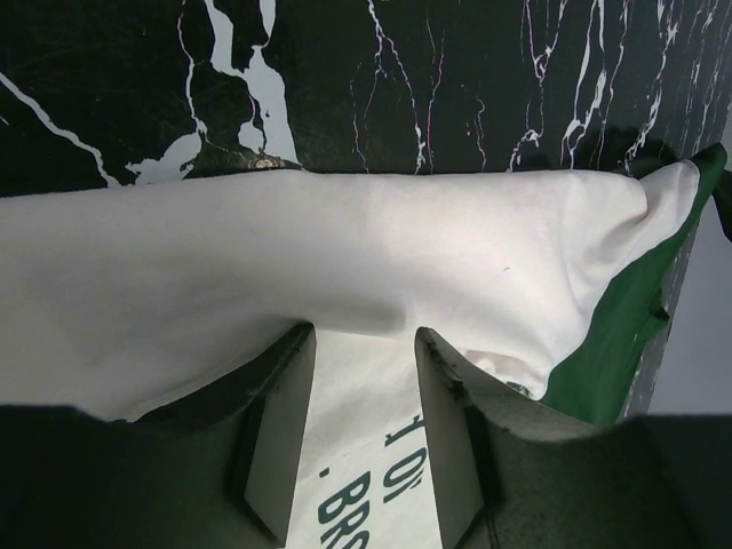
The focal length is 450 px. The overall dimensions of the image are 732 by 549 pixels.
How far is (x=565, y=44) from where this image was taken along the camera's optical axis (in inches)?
8.52

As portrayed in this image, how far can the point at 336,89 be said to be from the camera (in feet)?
0.444

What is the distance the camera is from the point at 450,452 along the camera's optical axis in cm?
8.6

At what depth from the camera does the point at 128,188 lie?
0.103 metres

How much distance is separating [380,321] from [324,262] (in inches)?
1.52

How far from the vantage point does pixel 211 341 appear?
0.128 metres

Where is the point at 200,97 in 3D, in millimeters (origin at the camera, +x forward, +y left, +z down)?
(109, 41, -45)

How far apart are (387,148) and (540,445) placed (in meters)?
0.129

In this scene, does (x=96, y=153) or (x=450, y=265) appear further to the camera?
(x=450, y=265)

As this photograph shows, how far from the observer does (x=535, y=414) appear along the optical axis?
77 mm

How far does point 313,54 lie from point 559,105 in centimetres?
15.6

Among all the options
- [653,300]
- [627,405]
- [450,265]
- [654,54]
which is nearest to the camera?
[450,265]

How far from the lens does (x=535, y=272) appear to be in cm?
24.1

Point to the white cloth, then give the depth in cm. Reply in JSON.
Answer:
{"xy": [344, 240], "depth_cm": 14.8}

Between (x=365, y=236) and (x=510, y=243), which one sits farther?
(x=510, y=243)

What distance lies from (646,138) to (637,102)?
0.044 m

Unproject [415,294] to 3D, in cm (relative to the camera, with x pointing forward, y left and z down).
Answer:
(18.1, -1.9, 0.6)

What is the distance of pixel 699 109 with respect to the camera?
40.1 cm
